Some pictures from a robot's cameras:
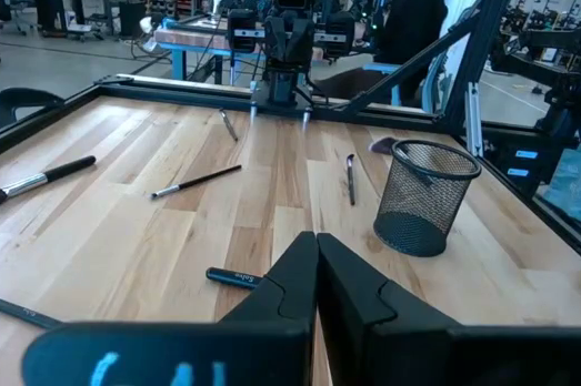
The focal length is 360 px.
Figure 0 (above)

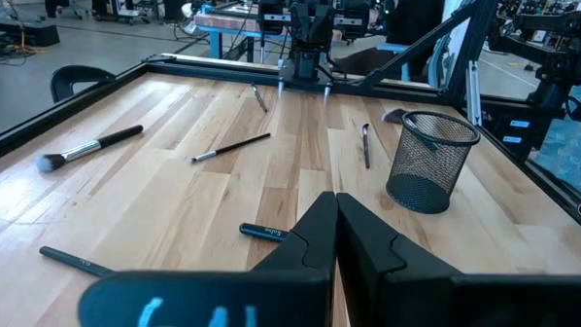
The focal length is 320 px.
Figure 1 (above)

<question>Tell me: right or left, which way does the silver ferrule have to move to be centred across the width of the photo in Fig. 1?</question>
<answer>right</answer>
